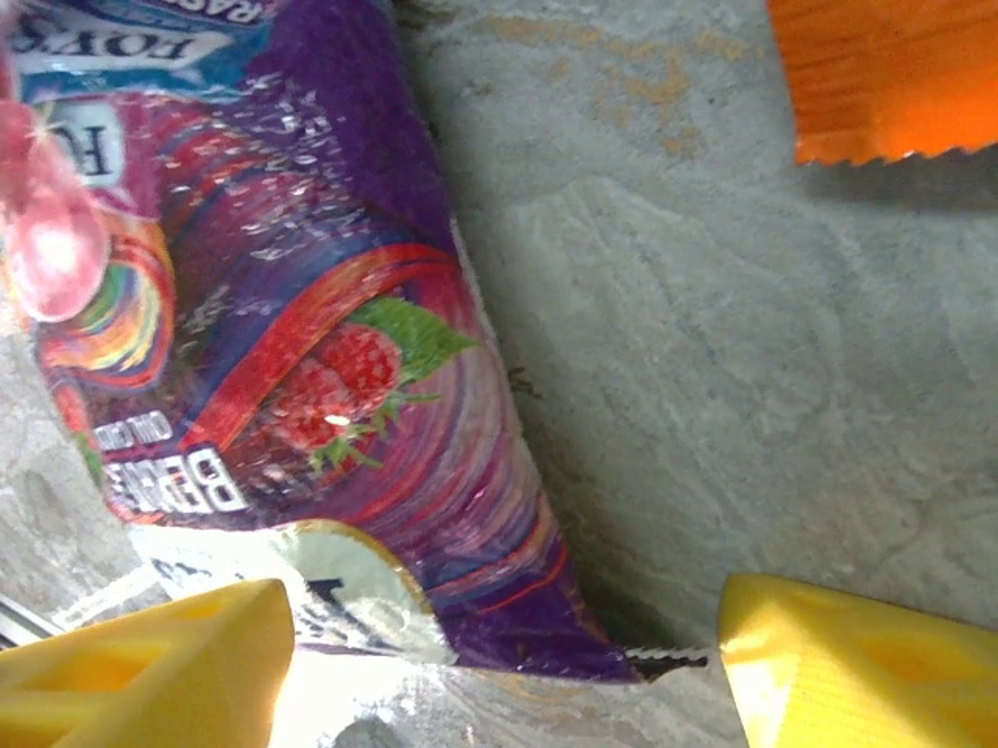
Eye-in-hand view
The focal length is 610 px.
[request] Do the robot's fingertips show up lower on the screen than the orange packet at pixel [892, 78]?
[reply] yes
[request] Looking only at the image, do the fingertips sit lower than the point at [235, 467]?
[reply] yes
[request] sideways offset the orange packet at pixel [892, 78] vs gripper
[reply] right: 3.4 cm
